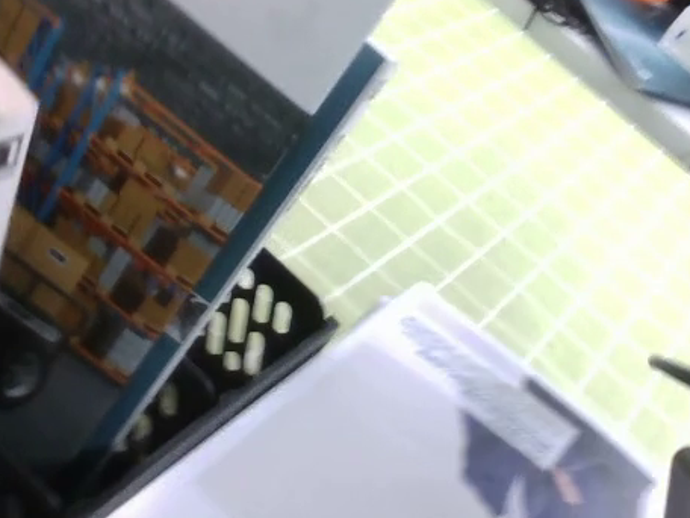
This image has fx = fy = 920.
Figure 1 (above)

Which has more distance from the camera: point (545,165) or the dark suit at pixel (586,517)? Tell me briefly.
Point (545,165), I'd say.
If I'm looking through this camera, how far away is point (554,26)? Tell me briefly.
Maybe 39.7 inches.
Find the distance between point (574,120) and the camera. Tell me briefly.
Maybe 36.3 inches.
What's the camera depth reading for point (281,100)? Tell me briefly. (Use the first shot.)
Looks like 10.6 inches.
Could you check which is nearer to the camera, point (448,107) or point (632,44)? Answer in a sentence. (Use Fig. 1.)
I'd say point (448,107).
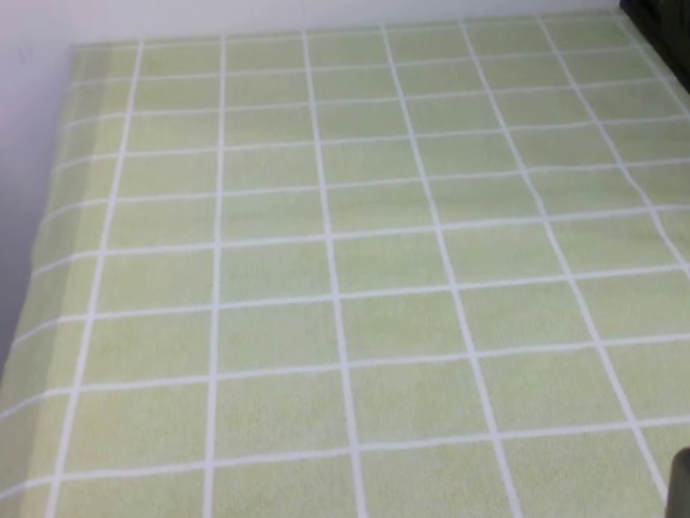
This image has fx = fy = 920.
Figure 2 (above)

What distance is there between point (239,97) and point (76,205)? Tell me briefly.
Close to 4.6 inches.
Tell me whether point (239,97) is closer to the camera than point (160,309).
No.
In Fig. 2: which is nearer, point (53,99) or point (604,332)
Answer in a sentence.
Point (604,332) is nearer.
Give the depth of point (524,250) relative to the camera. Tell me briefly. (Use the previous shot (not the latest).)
28.5 inches or so.
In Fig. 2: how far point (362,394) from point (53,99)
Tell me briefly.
Best guess: 13.3 inches.
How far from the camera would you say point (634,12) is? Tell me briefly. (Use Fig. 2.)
Maybe 22.0 inches.
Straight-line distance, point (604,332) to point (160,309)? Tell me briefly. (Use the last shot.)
Somewhere around 6.9 inches.
